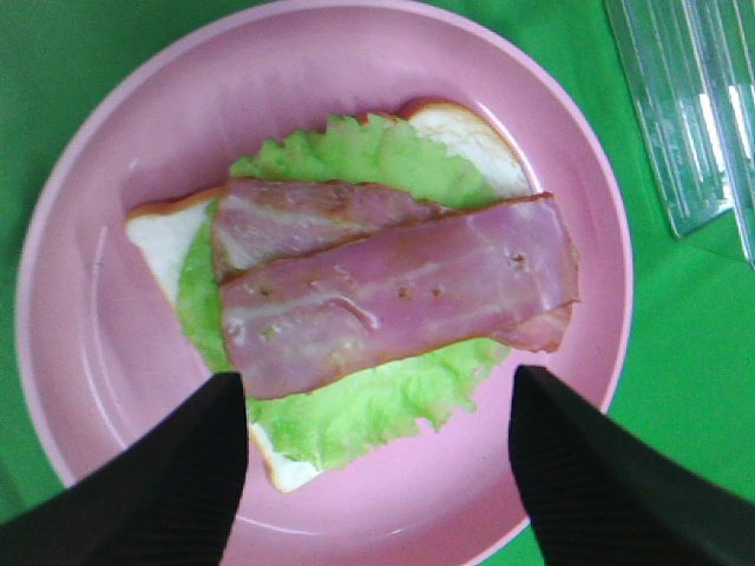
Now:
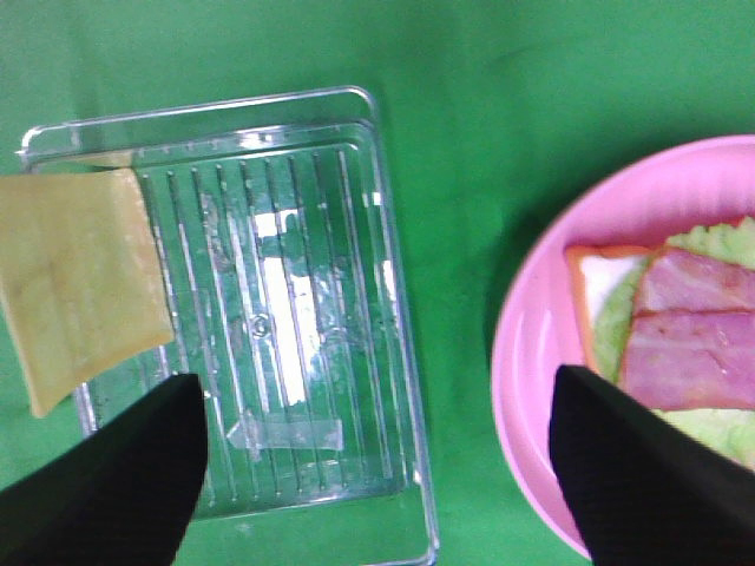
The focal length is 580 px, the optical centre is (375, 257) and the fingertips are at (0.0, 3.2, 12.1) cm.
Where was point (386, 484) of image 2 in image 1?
out of view
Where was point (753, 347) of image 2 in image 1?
[389, 280]
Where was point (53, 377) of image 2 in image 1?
out of view
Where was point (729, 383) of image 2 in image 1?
[375, 332]
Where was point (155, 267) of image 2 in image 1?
out of view
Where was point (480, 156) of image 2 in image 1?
out of view
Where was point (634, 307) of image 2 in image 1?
[215, 271]
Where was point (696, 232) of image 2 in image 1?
[267, 151]
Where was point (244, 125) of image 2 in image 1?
out of view
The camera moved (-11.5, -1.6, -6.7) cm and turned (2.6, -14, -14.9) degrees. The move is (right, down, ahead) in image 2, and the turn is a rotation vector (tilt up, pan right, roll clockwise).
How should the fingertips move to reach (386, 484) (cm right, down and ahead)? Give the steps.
In image 1: out of view, so can't triangulate
Estimated depth ≈ 29.1 cm
Right of the camera = (x - centre x) * depth / focal length = (386 - 375) * 29.1 / 580 = 0.6 cm
Down from the camera = (y - centre y) * depth / focal length = (484 - 257) * 29.1 / 580 = 11.4 cm
Offset = (right, down, depth) - fingertips = (0.6, 11.4, 29.1) - (0.0, 3.2, 12.1) = (0.6, 8.2, 17.0) cm
Between the fingers? no
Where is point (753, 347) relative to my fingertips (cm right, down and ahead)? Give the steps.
In image 1: (389, 280)
Lens distortion: small
Without the rotation = (389, 280) rotated by (-2.6, 14, 14.9) degrees = (523, 329)
Disparity in x = 523 - 753 = -230 px
Pixels from centre = 523 - 375 = 148 px
Depth = (focal length * move right - pixels from centre * move ahead) / disparity = (580 * (-11.5) - 148 * (-6.7)) / (-230) = (-6670 - (-991.6)) / (-230) = -5678.4 / (-230) = 24.7 cm
Right of the camera ≈ 15.9 cm
Down from the camera ≈ 3.8 cm
Offset = (right, down, depth) - fingertips = (15.9, 3.8, 24.7) - (0.0, 3.2, 12.1) = (15.9, 0.6, 12.6) cm
Between the fingers? no
